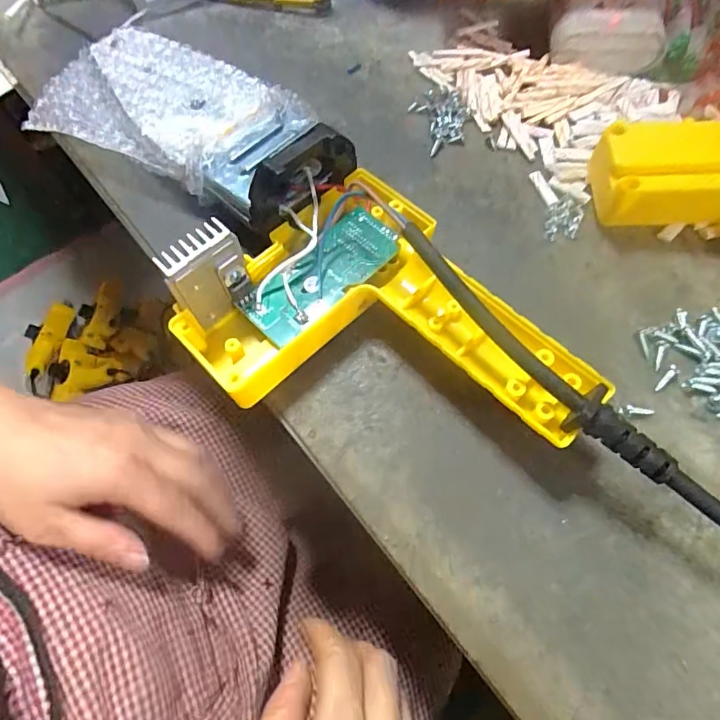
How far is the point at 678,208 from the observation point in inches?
9.29

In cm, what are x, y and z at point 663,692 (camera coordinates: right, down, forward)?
(10.4, 11.4, 16.8)

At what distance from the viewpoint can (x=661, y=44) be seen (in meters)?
0.288

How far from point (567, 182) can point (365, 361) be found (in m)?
0.151

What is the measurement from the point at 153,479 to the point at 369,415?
139 mm

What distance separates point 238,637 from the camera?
30.0cm

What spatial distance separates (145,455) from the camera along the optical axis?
10.66 inches

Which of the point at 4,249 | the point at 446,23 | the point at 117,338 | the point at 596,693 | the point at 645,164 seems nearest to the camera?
the point at 596,693

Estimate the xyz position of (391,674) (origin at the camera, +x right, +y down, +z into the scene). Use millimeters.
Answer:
(15, 151, 235)

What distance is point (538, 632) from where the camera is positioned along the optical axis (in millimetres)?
175

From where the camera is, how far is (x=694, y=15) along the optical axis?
29.7 centimetres

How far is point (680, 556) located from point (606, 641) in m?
0.045

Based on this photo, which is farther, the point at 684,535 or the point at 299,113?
the point at 299,113

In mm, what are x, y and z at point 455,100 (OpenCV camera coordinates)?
(56, -152, 286)

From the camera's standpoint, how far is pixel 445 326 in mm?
206

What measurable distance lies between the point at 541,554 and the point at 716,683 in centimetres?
6.9

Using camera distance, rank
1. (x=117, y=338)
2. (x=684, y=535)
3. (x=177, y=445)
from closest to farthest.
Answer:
(x=684, y=535) < (x=177, y=445) < (x=117, y=338)

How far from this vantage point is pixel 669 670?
0.561 feet

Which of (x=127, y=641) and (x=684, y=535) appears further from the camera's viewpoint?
(x=127, y=641)

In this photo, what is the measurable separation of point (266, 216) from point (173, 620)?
236 millimetres

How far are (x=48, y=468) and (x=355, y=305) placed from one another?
17.1 cm

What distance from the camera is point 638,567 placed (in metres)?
0.186

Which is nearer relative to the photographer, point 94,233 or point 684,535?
point 684,535
